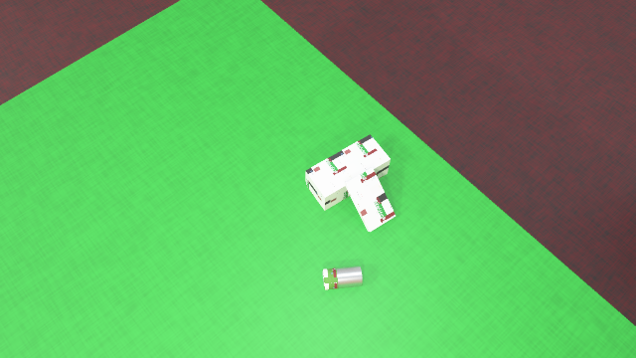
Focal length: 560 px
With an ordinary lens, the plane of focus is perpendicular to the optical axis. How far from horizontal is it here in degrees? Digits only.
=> 28
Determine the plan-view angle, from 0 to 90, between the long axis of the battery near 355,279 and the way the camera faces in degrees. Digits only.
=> 84
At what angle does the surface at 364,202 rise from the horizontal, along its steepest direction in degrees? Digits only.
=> 36
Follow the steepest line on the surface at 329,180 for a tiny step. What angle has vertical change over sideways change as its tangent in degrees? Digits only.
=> 0
